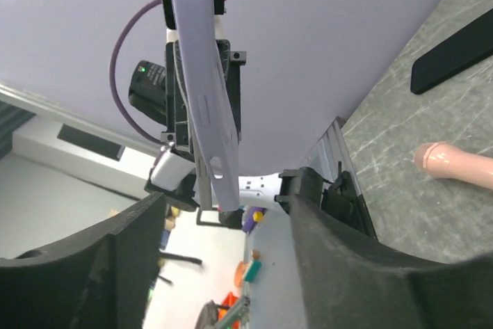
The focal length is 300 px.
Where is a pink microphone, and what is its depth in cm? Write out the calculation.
Position in the image: (446, 162)
Edges: (469, 182), (476, 154)
Apparent size = √((476 - 469)² + (182 - 154)²) = 29 px
True size ≈ 3.4 cm
Depth = focal length × true size / apparent size = 300 × 3.4 / 29 = 35.2 cm
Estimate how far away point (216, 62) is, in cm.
12.3
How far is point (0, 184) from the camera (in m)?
2.997
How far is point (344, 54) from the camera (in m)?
0.686
